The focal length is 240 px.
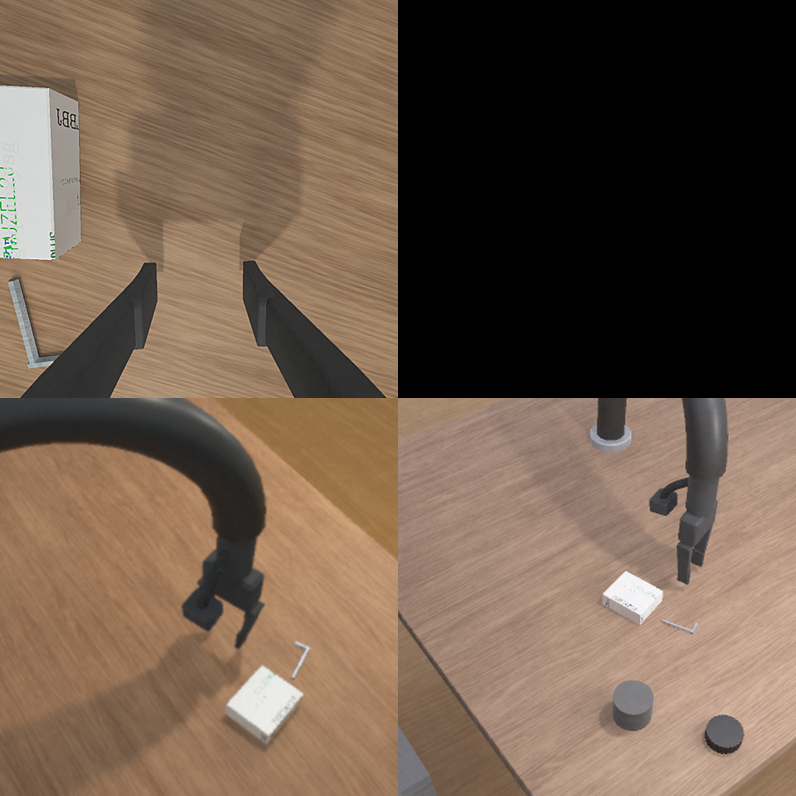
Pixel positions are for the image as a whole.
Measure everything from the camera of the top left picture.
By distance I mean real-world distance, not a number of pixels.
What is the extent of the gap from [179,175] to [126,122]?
0.134 ft

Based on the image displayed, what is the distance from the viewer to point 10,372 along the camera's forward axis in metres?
0.16

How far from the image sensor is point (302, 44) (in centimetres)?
12.5

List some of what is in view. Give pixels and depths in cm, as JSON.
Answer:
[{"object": "hex key", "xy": [27, 327], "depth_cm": 14.8}, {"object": "box", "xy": [33, 173], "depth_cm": 10.9}]

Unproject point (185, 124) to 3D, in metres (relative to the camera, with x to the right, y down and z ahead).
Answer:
(-0.008, -0.041, 0.132)

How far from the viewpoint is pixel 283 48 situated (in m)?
0.12

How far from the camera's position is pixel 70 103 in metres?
0.12

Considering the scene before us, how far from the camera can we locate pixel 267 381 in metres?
0.16

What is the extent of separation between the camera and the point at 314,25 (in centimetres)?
12.3

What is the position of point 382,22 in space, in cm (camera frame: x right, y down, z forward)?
(9.6, -9.3, 12.3)

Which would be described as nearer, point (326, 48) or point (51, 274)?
point (326, 48)

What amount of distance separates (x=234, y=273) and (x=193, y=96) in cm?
10.5

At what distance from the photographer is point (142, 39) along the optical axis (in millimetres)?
125

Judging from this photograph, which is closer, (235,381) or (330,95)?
(330,95)

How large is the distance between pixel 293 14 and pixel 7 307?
233 mm

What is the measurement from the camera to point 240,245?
143 millimetres

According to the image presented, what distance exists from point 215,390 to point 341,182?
0.15 meters
